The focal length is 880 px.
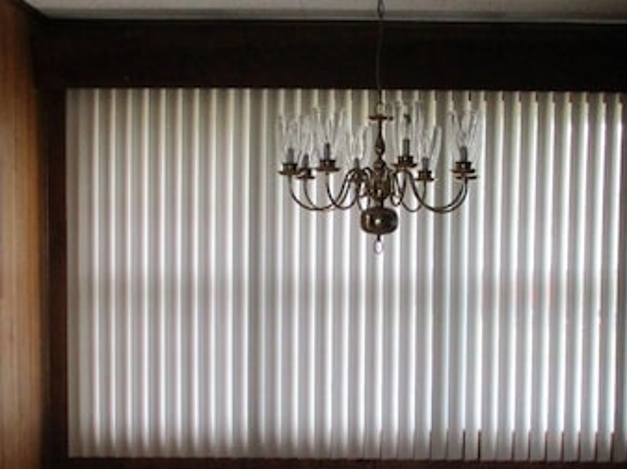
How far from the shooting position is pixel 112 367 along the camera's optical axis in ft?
14.7

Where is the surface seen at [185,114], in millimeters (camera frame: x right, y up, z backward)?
(-646, 601, -4462)

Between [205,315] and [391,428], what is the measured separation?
1.12 m

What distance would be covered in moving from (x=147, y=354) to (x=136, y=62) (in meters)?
1.46

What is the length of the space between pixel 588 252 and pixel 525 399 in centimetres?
81

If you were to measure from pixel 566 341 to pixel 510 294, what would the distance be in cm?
37

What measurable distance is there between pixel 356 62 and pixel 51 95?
156cm

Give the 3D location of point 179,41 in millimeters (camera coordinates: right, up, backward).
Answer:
(-667, 956, -4434)

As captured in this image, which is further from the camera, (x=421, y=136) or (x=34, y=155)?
(x=34, y=155)

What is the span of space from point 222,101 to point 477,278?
5.14 feet

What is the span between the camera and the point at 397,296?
14.6ft

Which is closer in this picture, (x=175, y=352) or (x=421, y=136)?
(x=421, y=136)

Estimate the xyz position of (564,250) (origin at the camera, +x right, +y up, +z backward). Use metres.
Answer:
(1.27, -0.08, -4.40)

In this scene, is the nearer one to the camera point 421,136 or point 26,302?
point 421,136

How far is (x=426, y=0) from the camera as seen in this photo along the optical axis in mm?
4032

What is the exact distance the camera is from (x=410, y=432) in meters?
4.44

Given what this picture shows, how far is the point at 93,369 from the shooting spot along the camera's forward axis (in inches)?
177

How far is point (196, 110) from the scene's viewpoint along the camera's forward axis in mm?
4462

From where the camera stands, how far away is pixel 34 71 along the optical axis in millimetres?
4350

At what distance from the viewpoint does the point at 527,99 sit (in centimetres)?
440

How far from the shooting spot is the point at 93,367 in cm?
449
